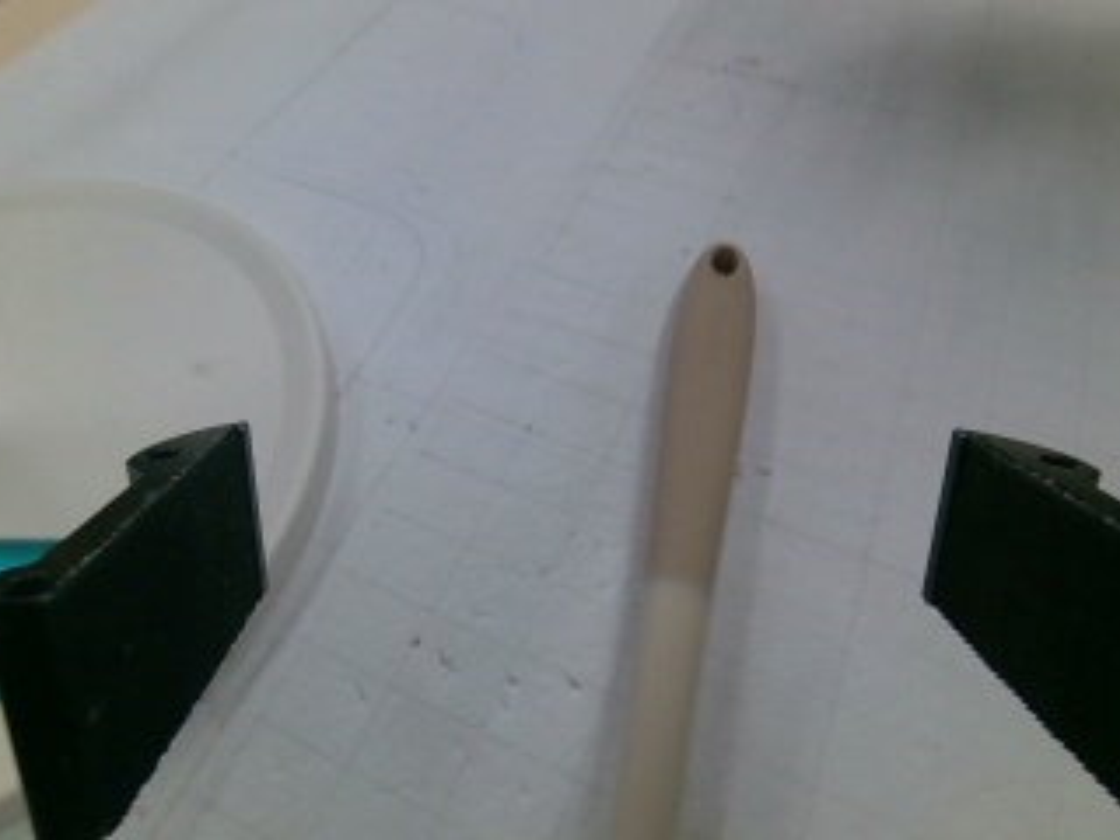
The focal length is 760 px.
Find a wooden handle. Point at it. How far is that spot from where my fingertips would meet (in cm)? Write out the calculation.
Where the fingertips would meet: at (583, 470), depth ≈ 11.4 cm
Wooden handle: at (705, 393), depth ≈ 20.8 cm
Forward = object depth - fingertip depth = 20.8 - 11.4 = 9.4 cm
Right of the fingertips ≈ 4.1 cm
Down from the fingertips ≈ -1.5 cm
Distance = sqrt(forward^2 + right^2 + down^2) = sqrt(9.4^2 + 4.1^2 + (-1.5)^2) = 10.4 cm
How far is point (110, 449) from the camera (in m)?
0.20
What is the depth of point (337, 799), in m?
0.16
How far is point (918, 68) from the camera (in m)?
0.32
